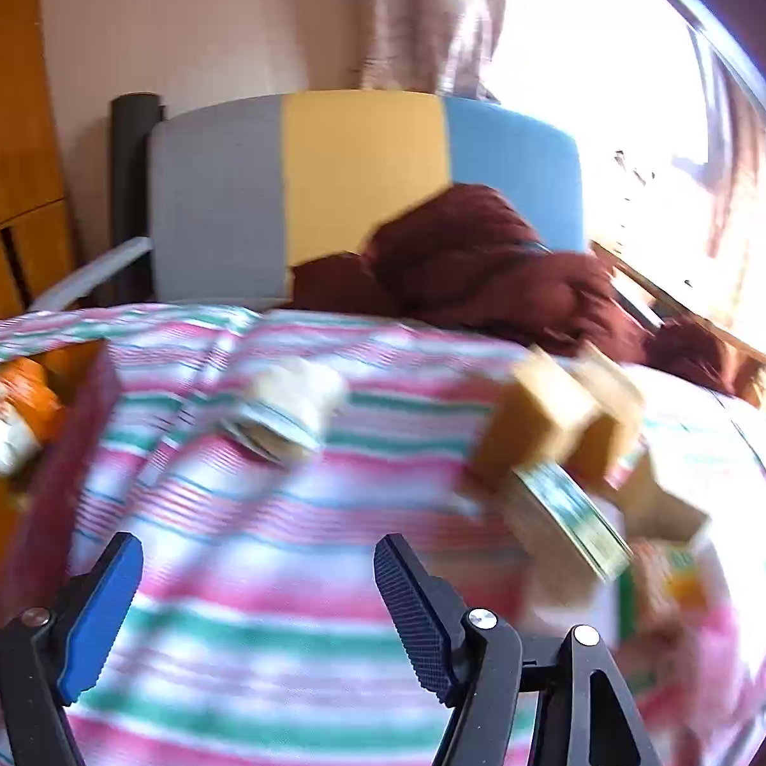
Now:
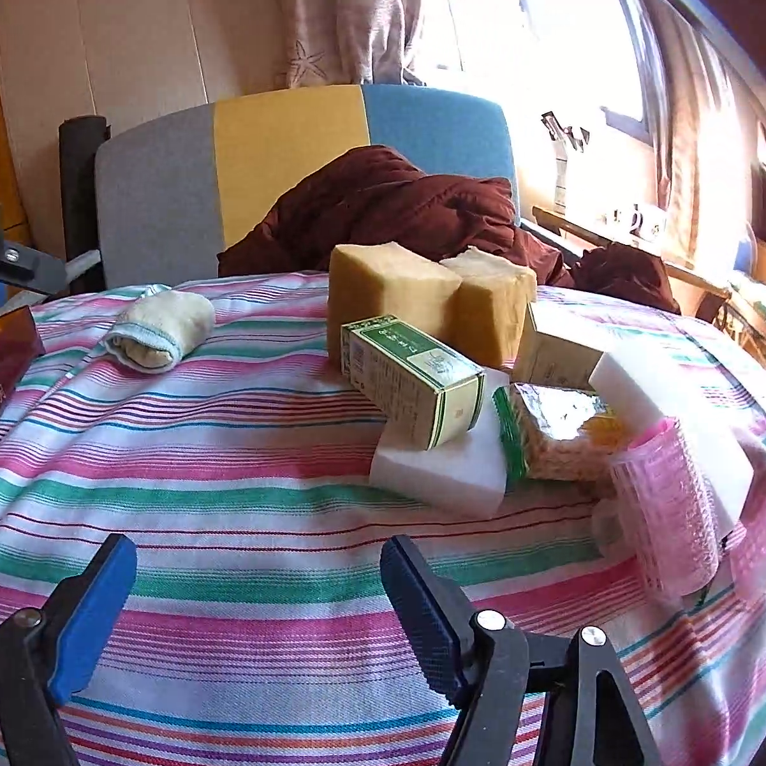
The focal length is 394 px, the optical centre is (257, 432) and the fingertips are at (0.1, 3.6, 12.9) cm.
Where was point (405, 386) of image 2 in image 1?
[567, 556]
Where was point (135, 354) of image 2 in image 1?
[264, 440]
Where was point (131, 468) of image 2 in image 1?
[285, 602]
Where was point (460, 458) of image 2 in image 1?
[589, 612]
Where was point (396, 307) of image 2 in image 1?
[555, 447]
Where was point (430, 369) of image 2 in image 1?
[592, 546]
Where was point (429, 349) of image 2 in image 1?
[588, 516]
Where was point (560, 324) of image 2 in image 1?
[672, 473]
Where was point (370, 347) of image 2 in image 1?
[544, 511]
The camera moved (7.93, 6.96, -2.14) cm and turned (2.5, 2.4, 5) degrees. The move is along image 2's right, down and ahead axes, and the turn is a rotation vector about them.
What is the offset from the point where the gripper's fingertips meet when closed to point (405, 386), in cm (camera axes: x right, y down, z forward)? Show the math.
Same point in image 1: (567, 556)
Lens distortion: too large to triangulate
Depth by eye ≈ 15.2 cm
Right of the camera ≈ 6.0 cm
Down from the camera ≈ -1.9 cm
From the fingertips = (right, down, depth) - fingertips = (6.0, -1.9, 15.2) - (0.1, 3.6, 12.9) = (5.9, -5.5, 2.3) cm
Is that point where the fingertips would close? no
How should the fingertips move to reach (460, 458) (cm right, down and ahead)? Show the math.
Same point in image 1: (589, 612)
Lens distortion: too large to triangulate
Depth by eye ≈ 14.8 cm
Right of the camera ≈ 8.4 cm
Down from the camera ≈ 1.1 cm
From the fingertips = (right, down, depth) - fingertips = (8.4, 1.1, 14.8) - (0.1, 3.6, 12.9) = (8.3, -2.5, 1.9) cm
Is that point where the fingertips would close? no
